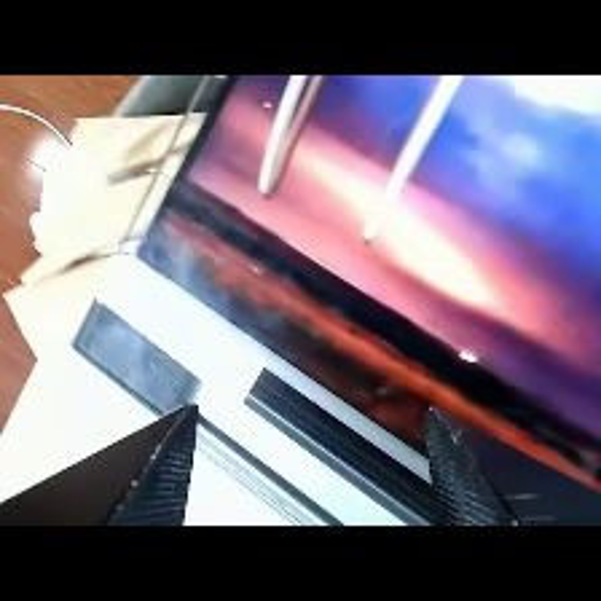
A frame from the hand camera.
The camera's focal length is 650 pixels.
**Question:** is the camera less than 1.2 m away from the point at (x=17, y=205)
Write 1 for yes and 0 for no.
**Answer:** 1

**Question:** is the camera less than 0.3 m away from the point at (x=22, y=344)
Write 1 for yes and 0 for no.
**Answer:** 0

**Question:** is the camera less than 0.3 m away from the point at (x=71, y=122)
Write 1 for yes and 0 for no.
**Answer:** 0

**Question:** is the camera less than 0.9 m away from the point at (x=20, y=328)
Write 1 for yes and 0 for no.
**Answer:** 1

**Question:** is the camera less than 0.3 m away from the point at (x=30, y=248)
Write 1 for yes and 0 for no.
**Answer:** 0

**Question:** I'd like to know the distance between the point at (x=71, y=122) and the point at (x=20, y=328).
**Answer:** About 0.168 m apart.

